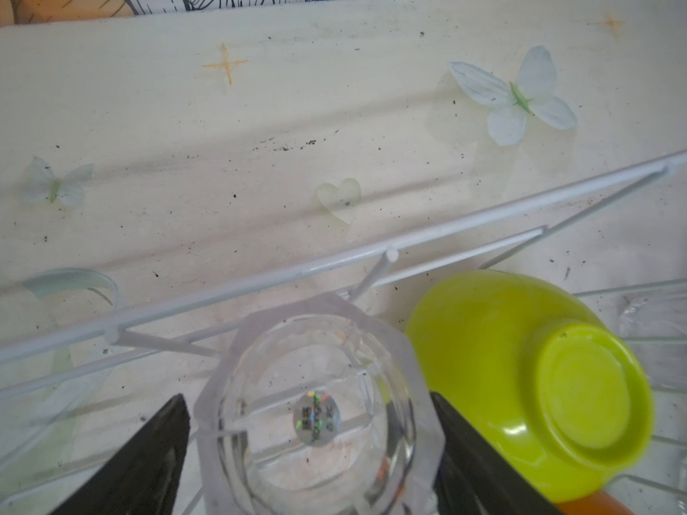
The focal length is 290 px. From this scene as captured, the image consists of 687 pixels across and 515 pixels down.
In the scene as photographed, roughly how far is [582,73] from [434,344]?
0.989 feet

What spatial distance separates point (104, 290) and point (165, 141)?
10.4 cm

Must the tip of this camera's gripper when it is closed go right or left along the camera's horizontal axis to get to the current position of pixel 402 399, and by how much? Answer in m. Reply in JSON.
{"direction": "right", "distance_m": 0.029}

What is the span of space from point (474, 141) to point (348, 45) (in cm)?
13.0

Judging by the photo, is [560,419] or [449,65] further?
[449,65]

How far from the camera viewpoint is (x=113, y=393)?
158mm

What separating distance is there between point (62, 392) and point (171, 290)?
0.08m

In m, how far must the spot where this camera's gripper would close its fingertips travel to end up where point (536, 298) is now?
0.12

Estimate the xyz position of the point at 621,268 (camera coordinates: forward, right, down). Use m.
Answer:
(0.259, 0.215, 0.008)

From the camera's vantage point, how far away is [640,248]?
10.49 inches

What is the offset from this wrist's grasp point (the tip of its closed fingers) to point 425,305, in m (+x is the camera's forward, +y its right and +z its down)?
(0.077, 0.058, -0.023)

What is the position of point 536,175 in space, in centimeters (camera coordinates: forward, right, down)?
(25.9, 15.6, -6.3)

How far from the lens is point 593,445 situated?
130 mm

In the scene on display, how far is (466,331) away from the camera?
0.14 metres

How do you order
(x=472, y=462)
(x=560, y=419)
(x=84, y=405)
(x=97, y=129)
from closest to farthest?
(x=472, y=462), (x=560, y=419), (x=84, y=405), (x=97, y=129)

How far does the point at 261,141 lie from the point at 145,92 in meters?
0.09

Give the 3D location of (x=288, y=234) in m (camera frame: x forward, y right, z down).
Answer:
(0.201, -0.040, -0.015)

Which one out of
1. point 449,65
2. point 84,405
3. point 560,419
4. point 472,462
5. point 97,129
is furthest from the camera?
point 449,65

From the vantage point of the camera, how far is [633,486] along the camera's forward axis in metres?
0.22

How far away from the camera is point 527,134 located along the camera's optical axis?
265 mm

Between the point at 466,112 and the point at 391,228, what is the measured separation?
12.2 centimetres

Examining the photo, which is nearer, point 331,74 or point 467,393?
point 467,393

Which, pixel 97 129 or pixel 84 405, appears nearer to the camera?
pixel 84 405

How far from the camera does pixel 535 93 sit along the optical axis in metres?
0.28

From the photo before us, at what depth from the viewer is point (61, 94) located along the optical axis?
0.18 metres

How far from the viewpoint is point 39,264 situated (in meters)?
0.16

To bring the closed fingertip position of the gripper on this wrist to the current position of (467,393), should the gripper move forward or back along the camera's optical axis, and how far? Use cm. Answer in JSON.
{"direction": "forward", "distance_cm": 4.3}
